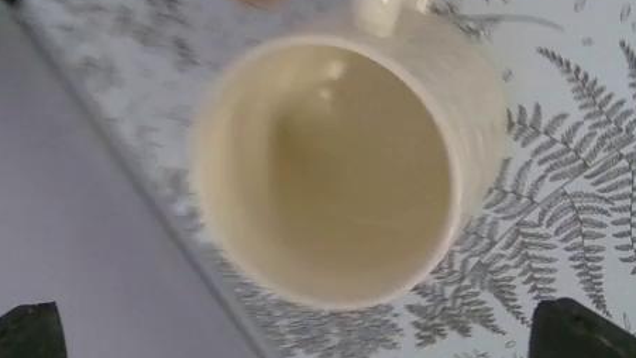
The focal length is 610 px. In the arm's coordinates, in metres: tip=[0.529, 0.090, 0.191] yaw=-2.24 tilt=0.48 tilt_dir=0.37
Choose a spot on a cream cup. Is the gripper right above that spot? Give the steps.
Cream cup: pixel (337, 162)
Going straight down, the gripper lands at: (469, 116)
Error right in the image ≈ -0.057 m
Error up in the image ≈ -0.025 m
Image right, in the arm's axes = (cos(yaw), sin(yaw)) = (cos(-2.24), sin(-2.24)) = (-0.620, -0.784)
Image up, in the arm's axes = (-sin(yaw), cos(yaw)) = (0.784, -0.620)
Move = error right * image right + error up * image up = -0.057 * (-0.620, -0.784) + (-0.025) * (0.784, -0.620) = (0.016, 0.060) m
Target = tip + move = (0.529, 0.090) + (0.016, 0.060) = (0.545, 0.150) m
Distance to move = sqrt(0.016^2 + 0.060^2) = 0.062 m
Lined up (within 0.02 m)? 0.062 >= 0.02, so no
